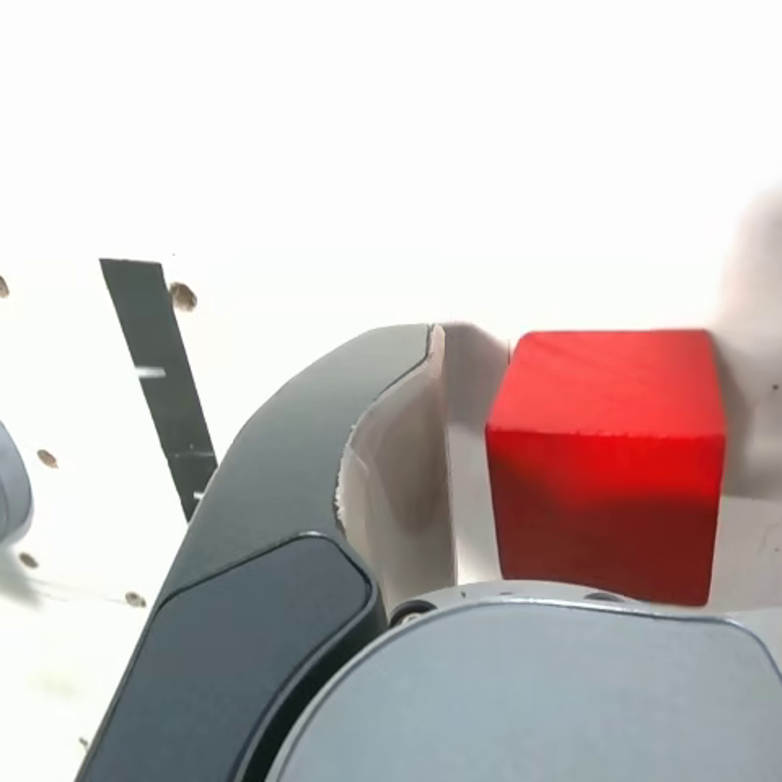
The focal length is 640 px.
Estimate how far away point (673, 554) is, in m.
0.115
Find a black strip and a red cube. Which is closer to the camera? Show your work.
Black strip: at (136, 284), depth: about 17.2 cm
Red cube: at (606, 419), depth: about 11.0 cm
Depths: 11.0 < 17.2
Closer: red cube
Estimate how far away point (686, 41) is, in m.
0.110
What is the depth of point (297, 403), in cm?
9.7
